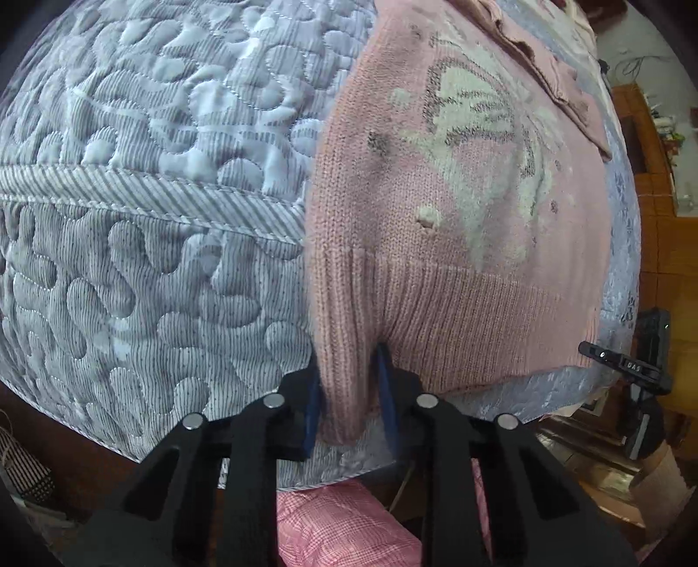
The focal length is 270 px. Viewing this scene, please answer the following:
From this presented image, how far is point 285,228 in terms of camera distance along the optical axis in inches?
3.94

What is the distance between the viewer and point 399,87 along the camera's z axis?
0.326 ft

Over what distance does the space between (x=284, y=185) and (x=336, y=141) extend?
0.026m

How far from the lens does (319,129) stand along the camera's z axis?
0.100 m

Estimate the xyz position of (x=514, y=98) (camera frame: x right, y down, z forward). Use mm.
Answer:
(134, -154, 147)

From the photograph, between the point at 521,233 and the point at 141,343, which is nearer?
the point at 141,343

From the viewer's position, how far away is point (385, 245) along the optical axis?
0.342 feet

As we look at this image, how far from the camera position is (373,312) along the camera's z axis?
105 millimetres

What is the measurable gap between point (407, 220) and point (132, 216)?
109 millimetres

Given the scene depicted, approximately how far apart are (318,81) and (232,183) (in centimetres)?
6.2

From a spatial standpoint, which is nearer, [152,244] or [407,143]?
[152,244]

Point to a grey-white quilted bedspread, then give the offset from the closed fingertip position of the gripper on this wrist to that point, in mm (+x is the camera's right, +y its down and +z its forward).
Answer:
[152,217], offset (-72, -60, -55)

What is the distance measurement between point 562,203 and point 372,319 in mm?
229

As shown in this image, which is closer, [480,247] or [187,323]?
[187,323]

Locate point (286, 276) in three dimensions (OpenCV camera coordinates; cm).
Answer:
(-2.5, -0.4, 10.2)

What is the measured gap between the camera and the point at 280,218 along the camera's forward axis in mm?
99

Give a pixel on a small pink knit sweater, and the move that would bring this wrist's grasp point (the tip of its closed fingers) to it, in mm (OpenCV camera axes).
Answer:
[436, 209], offset (38, -69, -18)

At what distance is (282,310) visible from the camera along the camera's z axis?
0.103m

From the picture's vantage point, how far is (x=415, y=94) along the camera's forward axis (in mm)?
103
